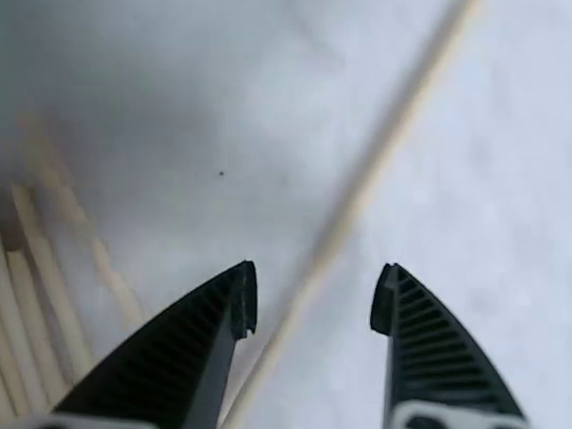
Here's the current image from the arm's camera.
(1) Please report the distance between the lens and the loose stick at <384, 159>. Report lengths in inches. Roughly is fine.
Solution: In camera coordinates, the loose stick at <384, 159> has a depth of 5 inches.
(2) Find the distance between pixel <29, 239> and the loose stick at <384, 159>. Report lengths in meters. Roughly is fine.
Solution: As the crow flies, pixel <29, 239> to the loose stick at <384, 159> is 0.11 meters.
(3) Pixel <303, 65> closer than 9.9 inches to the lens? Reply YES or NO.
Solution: YES
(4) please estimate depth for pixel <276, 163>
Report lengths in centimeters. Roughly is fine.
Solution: The estimated depth of pixel <276, 163> from the camera is 13 centimeters.
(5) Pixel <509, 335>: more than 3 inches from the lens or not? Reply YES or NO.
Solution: YES
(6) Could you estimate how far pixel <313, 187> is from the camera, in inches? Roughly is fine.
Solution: Seen from the camera, pixel <313, 187> lies at a depth of 5 inches.
